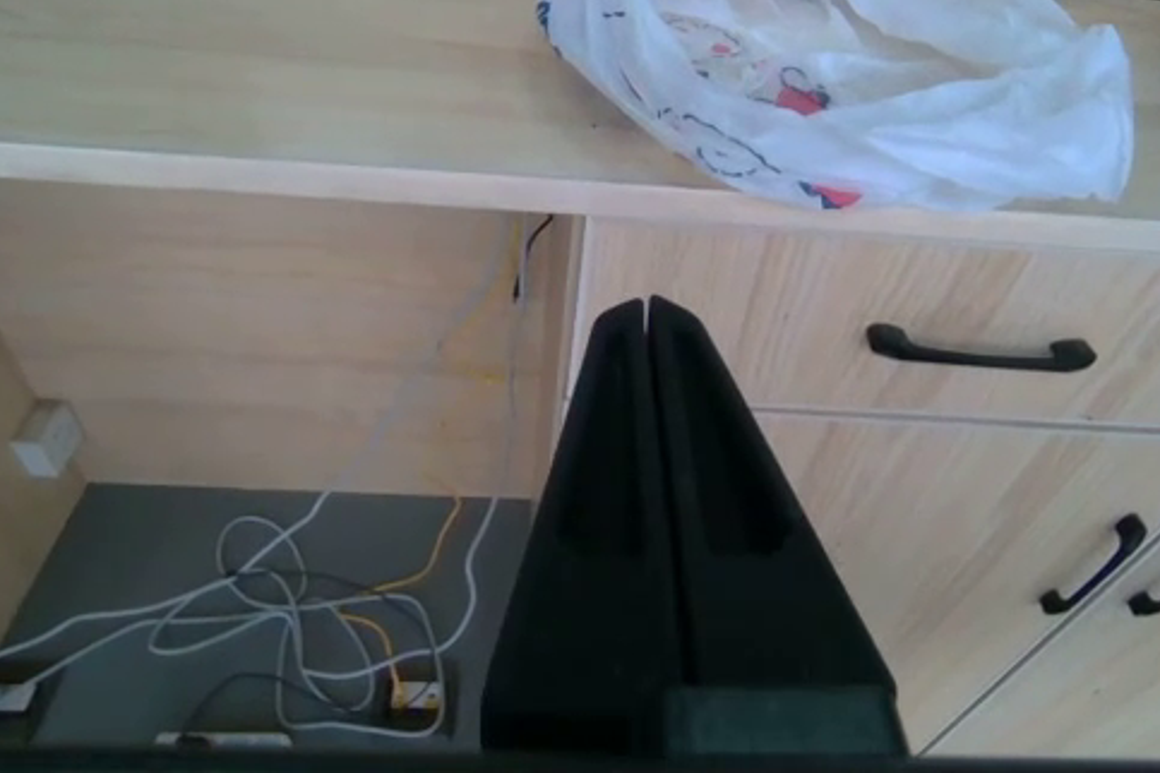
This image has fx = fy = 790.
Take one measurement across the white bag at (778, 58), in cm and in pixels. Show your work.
True span ~ 24.1 cm
Edges: (567, 58), (1127, 58)
Span in pixels = 1127 - 567 = 560 px
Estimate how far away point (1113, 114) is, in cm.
30.6
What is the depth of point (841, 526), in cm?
55.0
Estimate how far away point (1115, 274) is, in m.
0.403
